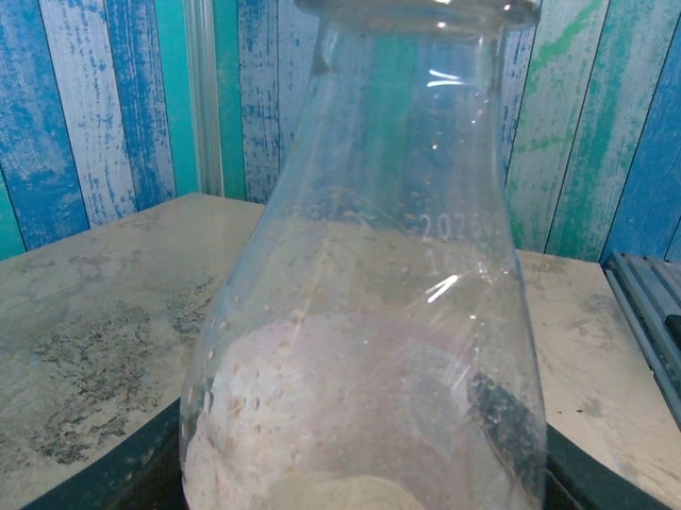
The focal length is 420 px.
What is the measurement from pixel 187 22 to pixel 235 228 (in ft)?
1.30

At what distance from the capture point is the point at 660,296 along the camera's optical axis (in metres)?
0.51

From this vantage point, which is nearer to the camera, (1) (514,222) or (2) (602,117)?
(2) (602,117)

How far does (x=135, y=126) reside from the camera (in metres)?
0.67

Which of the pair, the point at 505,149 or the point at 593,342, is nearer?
the point at 593,342

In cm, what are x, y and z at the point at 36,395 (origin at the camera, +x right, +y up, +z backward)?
(-22.7, -10.4, -30.5)

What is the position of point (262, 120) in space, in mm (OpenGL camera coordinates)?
(-150, 252, -774)

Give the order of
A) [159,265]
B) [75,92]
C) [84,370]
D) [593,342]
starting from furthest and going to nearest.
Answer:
[75,92]
[159,265]
[593,342]
[84,370]

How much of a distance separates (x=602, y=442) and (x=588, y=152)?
451mm

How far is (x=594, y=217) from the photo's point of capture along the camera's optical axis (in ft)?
2.06

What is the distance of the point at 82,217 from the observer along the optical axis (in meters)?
0.61

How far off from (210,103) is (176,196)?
18.6 cm

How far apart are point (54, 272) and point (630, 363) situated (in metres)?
0.62

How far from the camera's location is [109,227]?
0.61 m

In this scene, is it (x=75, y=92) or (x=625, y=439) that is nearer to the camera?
(x=625, y=439)

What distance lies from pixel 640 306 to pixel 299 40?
2.082 ft

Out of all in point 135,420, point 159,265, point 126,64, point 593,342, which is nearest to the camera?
point 135,420

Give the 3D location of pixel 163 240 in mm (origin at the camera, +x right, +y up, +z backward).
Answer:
(-253, 21, -584)

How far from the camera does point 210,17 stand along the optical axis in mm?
728

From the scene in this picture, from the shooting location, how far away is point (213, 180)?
83.5 centimetres

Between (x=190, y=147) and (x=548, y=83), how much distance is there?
2.048 ft

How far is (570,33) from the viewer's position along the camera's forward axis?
55.6 cm

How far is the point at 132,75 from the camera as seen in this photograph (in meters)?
0.65
